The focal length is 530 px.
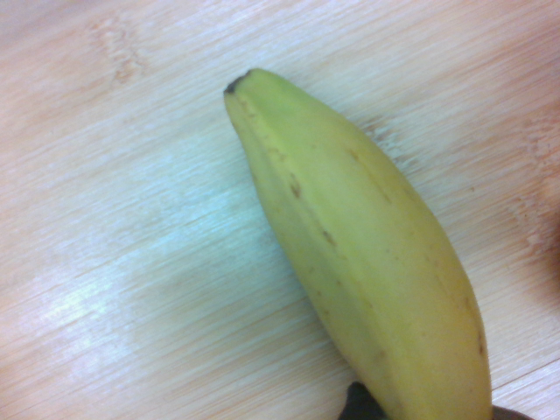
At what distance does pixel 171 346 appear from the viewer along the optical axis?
14.0 centimetres

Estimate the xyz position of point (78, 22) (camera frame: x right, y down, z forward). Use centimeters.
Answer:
(-5.1, -4.8, 13.6)

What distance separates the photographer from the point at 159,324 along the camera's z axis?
14.0 centimetres

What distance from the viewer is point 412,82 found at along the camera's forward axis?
0.449 ft

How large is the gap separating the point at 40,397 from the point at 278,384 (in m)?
0.062

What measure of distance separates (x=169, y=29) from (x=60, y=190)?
0.164 ft

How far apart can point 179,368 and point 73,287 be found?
0.035 m

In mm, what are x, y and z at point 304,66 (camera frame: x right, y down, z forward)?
(6, -37, 136)

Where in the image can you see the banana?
(367,262)

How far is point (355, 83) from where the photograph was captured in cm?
13.6

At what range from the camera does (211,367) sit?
0.462 ft

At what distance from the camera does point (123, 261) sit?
0.139m

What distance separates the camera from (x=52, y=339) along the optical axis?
14.0 cm

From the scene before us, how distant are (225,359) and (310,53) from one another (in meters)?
0.083

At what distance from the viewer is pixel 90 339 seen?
0.459 ft
